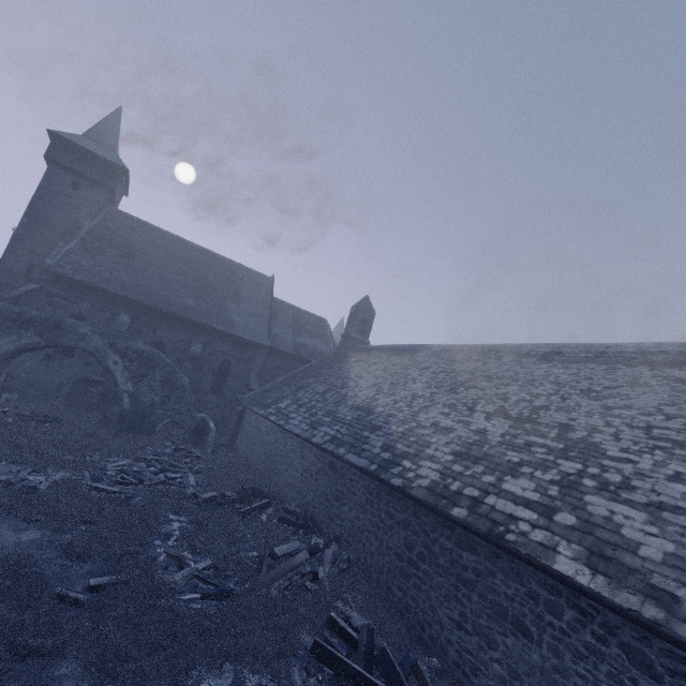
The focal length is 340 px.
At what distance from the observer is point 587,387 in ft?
33.7

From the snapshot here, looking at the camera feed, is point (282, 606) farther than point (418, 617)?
No

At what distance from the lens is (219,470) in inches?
606

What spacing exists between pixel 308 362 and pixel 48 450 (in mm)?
17396

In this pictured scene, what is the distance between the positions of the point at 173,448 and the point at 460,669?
14.1 meters

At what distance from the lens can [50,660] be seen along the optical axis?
471 centimetres

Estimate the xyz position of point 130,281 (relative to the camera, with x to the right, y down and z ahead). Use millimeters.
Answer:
(-13259, -3841, 21375)

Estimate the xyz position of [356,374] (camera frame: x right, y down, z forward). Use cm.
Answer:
(74, 176, 1905)

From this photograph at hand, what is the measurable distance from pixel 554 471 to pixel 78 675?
349 inches

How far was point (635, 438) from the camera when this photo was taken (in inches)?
302

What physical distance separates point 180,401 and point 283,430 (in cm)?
603

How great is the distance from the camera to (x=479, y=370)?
14.0 m

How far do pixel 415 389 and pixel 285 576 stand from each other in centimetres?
836

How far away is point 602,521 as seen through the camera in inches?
238

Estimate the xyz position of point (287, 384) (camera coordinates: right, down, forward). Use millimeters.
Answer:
(-3634, 2716, 22578)

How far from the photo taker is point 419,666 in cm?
580

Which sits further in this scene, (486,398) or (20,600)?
(486,398)

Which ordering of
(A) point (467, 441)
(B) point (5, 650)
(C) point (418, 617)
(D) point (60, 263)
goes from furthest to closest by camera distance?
(D) point (60, 263) > (A) point (467, 441) > (C) point (418, 617) > (B) point (5, 650)

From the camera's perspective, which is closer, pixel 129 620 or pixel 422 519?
pixel 129 620

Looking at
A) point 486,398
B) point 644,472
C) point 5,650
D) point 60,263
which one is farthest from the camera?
point 60,263

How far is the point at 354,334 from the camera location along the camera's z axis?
2555cm

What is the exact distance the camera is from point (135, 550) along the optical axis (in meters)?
7.35

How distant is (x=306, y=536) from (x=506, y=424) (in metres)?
6.94
